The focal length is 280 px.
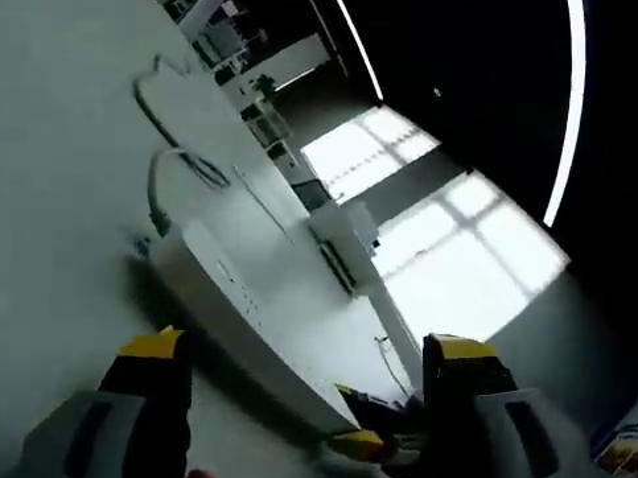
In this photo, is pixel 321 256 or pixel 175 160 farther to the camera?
pixel 321 256

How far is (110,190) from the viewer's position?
146 millimetres

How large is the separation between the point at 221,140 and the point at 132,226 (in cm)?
40.8

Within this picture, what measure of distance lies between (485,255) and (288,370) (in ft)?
9.36

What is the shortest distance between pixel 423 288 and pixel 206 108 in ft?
8.38

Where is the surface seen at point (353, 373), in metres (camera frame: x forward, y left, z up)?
(0.484, -0.067, -0.257)

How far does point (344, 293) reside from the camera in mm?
1045

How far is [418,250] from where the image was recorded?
2.81m

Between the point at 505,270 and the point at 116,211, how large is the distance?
2.93 meters

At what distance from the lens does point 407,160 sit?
3.52 meters

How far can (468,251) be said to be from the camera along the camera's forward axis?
8.395 ft

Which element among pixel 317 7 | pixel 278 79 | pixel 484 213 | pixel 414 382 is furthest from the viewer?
pixel 278 79

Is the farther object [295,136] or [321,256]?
[295,136]

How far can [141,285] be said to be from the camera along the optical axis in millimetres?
139

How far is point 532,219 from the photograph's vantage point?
2288 mm

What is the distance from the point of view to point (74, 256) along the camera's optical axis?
0.10 meters

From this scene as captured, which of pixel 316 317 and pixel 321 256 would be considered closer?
pixel 316 317

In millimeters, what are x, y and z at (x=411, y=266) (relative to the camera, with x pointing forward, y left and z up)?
(2758, -954, -292)

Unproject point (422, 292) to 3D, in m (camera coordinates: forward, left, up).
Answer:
(2.573, -1.011, -0.540)

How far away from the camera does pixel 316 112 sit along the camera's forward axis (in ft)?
16.47

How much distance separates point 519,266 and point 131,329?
2984 millimetres

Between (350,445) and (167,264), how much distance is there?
0.21 meters

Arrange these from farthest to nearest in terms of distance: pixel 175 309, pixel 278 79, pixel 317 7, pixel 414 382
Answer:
1. pixel 278 79
2. pixel 317 7
3. pixel 414 382
4. pixel 175 309
